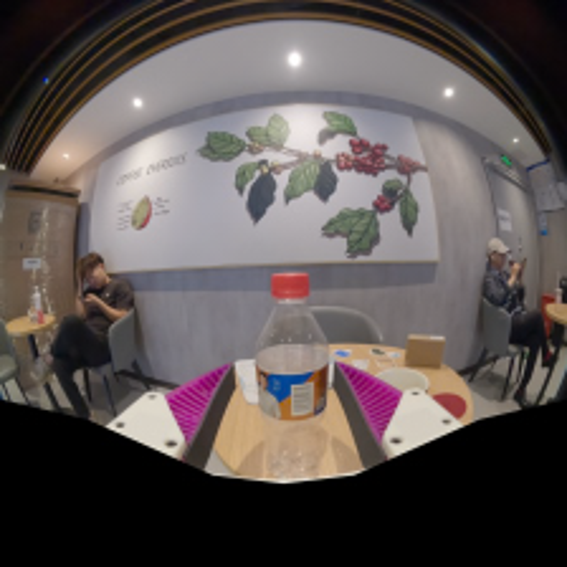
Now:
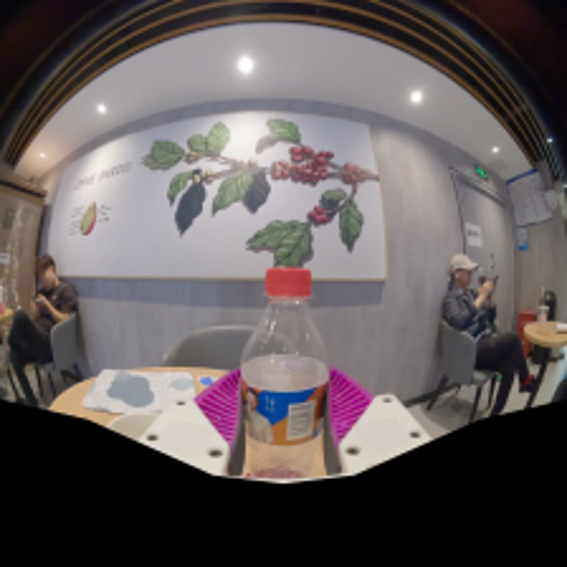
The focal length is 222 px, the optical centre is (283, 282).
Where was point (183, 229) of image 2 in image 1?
[257, 218]
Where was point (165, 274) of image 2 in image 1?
[241, 262]
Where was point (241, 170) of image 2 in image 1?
[308, 161]
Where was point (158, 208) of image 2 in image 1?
[225, 199]
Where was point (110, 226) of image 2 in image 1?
[170, 218]
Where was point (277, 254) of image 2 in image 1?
[349, 239]
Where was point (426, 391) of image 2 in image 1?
[469, 363]
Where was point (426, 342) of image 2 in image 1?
[469, 318]
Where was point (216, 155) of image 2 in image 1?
[280, 147]
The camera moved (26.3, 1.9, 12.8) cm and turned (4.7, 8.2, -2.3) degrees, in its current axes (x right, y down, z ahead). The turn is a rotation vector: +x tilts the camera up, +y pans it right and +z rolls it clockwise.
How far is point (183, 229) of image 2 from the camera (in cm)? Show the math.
In image 1: (257, 218)
Lens distortion: too large to triangulate
Depth ≈ 123.1 cm
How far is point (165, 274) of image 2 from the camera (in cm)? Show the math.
In image 1: (241, 262)
Lens distortion: too large to triangulate
Depth ≈ 122.8 cm
